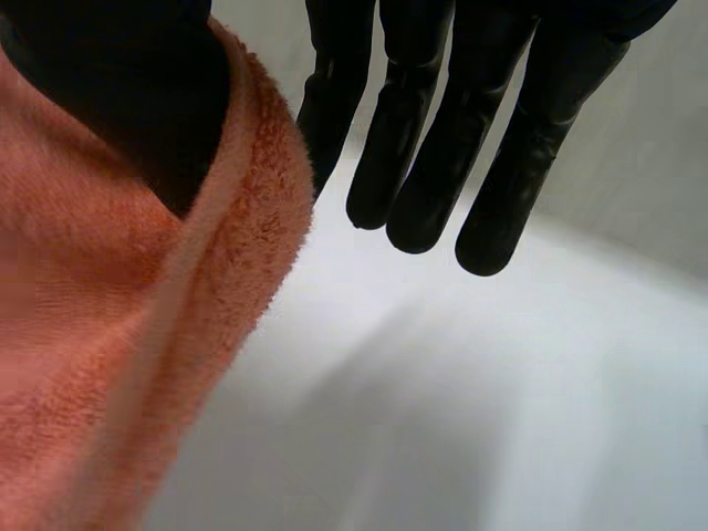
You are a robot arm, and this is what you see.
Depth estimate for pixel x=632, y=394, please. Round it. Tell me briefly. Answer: Depth: 30 centimetres.
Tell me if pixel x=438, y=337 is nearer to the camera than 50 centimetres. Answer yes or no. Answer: Yes
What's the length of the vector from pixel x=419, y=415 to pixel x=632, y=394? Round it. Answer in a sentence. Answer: That's roughly 17 centimetres.
